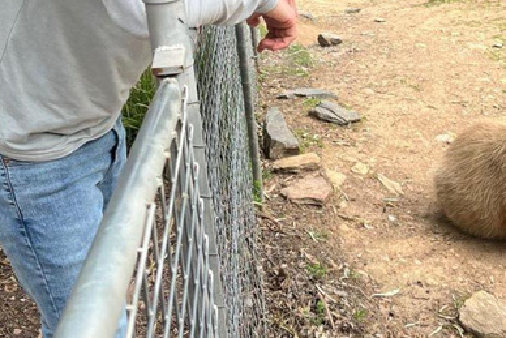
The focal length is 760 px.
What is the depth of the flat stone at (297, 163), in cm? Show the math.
Endpoints: (267, 166), (320, 160)
Physical size ~ 33.8 cm
Apparent size = sqrt((320 - 267)**2 + (166 - 160)**2) = 53 px
Distance = focal length * physical size / apparent size = 760 * 33.8 / 53 = 484.7 cm
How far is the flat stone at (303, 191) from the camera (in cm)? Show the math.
Endpoints: (281, 188), (332, 192)
Physical size ~ 30.3 cm
Apparent size = sqrt((332 - 281)**2 + (192 - 188)**2) = 51 px
Distance = focal length * physical size / apparent size = 760 * 30.3 / 51 = 451.5 cm
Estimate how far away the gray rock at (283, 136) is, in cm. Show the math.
Endpoints: (275, 107), (275, 160)
Physical size ~ 34.9 cm
Apparent size = 160 - 107 = 53 px
Distance = focal length * physical size / apparent size = 760 * 34.9 / 53 = 500.5 cm
